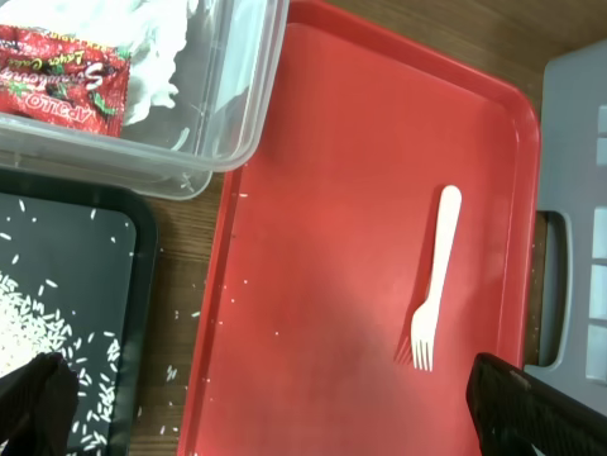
Point x=243, y=189 and point x=25, y=36: which is further from the camera?

Point x=243, y=189.

Relative to the camera, is point x=25, y=336 farther off than point x=383, y=98?

No.

How far is point x=280, y=143 from where the picture was taken in cm?

30.7 centimetres.

Report the depth value at point x=445, y=223. In cm, please.

36.1 centimetres.

Point x=516, y=274 closer than 30 centimetres to the lens?

No.

How far from point x=25, y=36 is point x=280, y=143 in cm?

16.9 centimetres.

